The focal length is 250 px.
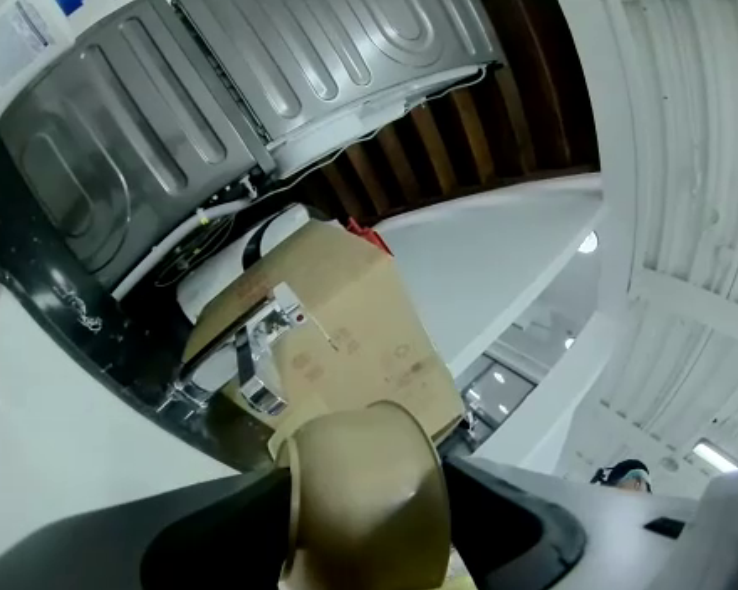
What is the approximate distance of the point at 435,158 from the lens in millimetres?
1608

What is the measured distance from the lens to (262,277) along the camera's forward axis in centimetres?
56.7

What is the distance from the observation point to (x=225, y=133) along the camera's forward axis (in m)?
0.431

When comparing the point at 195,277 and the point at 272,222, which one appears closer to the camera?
the point at 195,277

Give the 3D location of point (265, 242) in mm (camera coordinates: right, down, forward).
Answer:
(-482, -256, 1157)

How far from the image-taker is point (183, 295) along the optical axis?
1.009 meters

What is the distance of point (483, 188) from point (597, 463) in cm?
401.3

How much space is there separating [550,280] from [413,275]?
27.78 inches

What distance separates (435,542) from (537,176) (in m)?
1.904

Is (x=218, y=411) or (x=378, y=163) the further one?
(x=378, y=163)

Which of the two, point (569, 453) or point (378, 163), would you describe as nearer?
point (378, 163)

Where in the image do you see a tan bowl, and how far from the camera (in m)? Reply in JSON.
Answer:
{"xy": [361, 483], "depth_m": 0.082}

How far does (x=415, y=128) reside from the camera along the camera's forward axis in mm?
1521

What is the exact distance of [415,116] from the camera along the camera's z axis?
146.8 centimetres

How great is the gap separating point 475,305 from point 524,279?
25.3 centimetres

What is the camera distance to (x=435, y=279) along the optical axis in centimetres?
130.6

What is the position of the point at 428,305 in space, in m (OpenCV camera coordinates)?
(0.275, 0.047, 1.158)

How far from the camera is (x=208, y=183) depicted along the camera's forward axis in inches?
17.46
